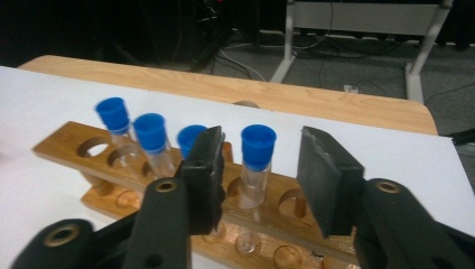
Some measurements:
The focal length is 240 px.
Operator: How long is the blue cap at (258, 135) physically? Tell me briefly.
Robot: Probably 2.2 centimetres.
